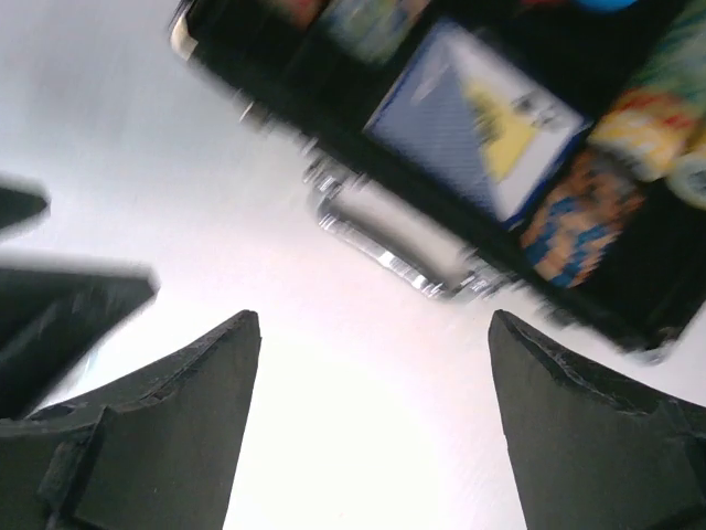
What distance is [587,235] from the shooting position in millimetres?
225

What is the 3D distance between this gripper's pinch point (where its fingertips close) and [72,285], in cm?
10.1

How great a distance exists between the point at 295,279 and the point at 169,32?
0.152 metres

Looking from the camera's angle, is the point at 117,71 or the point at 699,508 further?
the point at 117,71

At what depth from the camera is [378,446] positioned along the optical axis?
0.950 ft

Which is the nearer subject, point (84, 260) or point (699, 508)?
point (699, 508)

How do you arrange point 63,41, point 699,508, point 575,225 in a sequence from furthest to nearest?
point 63,41 → point 575,225 → point 699,508

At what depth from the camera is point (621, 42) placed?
24.1cm

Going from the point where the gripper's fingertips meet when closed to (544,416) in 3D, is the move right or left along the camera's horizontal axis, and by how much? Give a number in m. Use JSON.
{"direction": "right", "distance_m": 0.034}

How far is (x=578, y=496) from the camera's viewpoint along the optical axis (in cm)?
8.2

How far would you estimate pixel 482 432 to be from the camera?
285 mm

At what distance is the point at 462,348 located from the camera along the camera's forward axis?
0.279 m

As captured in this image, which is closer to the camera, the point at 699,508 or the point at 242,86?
the point at 699,508

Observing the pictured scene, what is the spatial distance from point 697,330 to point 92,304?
12.36 inches

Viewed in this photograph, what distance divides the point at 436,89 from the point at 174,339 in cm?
20.4

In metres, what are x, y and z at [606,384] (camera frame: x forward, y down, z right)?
(0.086, 0.022, 0.047)

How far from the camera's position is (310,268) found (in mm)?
277

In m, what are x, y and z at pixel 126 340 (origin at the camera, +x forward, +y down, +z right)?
(0.289, 0.045, -0.134)

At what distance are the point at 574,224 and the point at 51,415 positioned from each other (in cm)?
22.0

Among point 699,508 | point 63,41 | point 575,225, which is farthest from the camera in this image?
point 63,41

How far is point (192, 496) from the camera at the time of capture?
95 millimetres

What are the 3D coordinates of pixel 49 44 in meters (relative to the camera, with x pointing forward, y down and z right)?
(0.268, -0.121, -0.166)

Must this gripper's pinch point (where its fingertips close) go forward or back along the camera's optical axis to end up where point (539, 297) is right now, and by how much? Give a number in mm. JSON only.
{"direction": "forward", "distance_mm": 87}

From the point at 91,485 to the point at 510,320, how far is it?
10.2 centimetres

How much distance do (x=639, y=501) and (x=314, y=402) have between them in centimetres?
23.9

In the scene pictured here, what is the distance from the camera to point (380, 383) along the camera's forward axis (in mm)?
284

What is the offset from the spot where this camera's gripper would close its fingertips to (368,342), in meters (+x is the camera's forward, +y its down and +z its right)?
(0.132, 0.029, 0.003)
